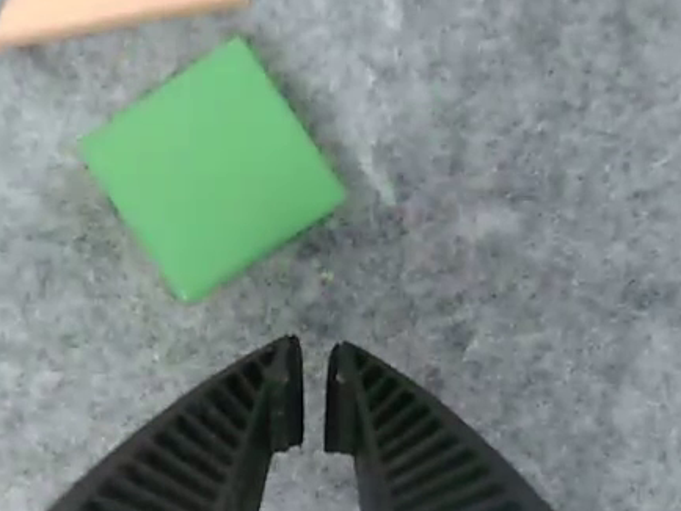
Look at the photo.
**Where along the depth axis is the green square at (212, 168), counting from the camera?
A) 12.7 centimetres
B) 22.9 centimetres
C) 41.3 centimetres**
A

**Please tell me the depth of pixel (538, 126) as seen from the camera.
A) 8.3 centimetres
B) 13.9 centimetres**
B

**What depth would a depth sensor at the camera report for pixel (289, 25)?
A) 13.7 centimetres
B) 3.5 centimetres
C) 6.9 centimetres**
A

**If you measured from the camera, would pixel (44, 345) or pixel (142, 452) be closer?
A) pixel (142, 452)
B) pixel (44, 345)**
A

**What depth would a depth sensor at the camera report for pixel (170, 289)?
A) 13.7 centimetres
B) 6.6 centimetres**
A

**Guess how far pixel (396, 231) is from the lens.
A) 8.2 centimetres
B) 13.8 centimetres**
B

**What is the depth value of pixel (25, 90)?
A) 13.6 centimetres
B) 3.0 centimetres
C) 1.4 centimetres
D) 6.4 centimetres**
A

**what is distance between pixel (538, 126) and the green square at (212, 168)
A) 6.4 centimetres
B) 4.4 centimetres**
A

